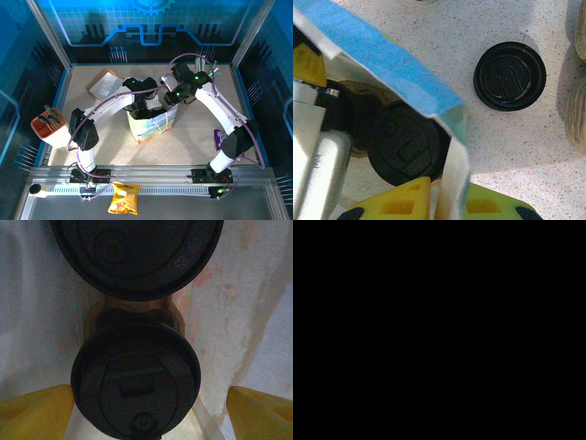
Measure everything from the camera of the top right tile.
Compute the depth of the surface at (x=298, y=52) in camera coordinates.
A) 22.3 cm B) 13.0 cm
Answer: B) 13.0 cm
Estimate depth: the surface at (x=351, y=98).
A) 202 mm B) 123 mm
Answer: A) 202 mm
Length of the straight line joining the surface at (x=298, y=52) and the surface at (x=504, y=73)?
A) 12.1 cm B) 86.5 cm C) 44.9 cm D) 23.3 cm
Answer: D) 23.3 cm
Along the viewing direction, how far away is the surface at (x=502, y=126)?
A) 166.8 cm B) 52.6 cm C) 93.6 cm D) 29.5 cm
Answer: D) 29.5 cm
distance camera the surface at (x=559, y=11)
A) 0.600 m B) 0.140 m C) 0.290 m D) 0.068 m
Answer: C) 0.290 m
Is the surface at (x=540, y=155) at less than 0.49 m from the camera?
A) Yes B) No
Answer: A) Yes
